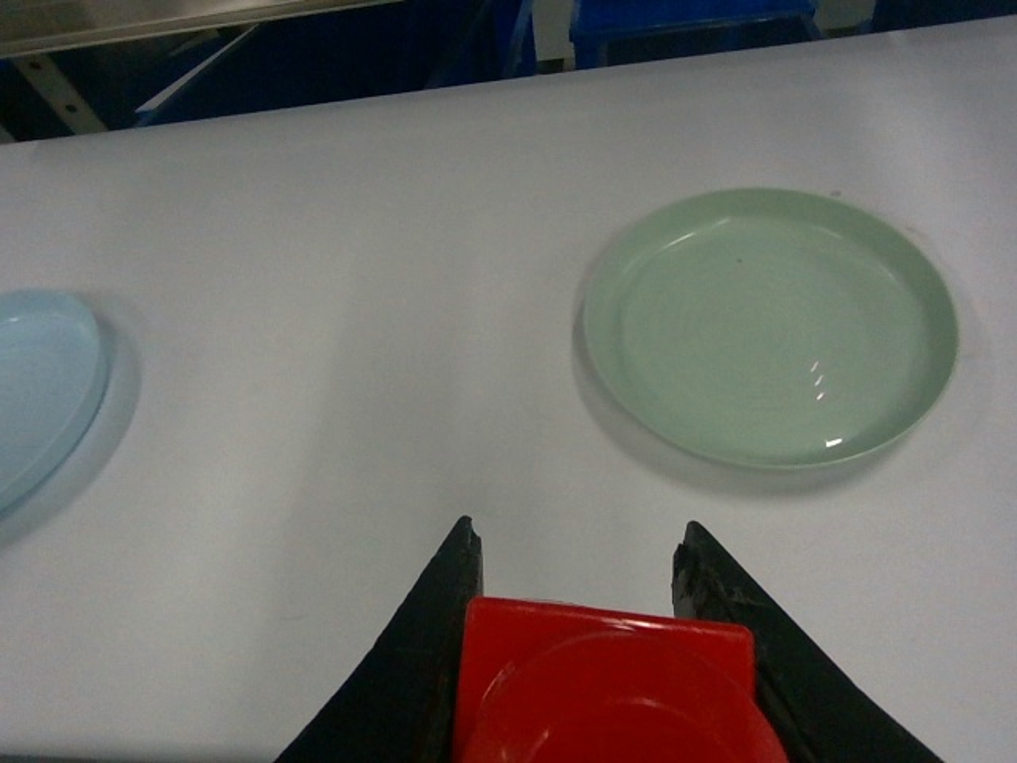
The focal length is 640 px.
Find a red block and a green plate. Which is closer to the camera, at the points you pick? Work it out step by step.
Red block: at (614, 684), depth ~ 6.4 cm
Green plate: at (769, 326), depth ~ 34.2 cm
Depths: 6.4 < 34.2
Closer to the camera: red block
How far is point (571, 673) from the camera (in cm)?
6.5
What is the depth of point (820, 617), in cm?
26.3
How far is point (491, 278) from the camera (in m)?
0.40
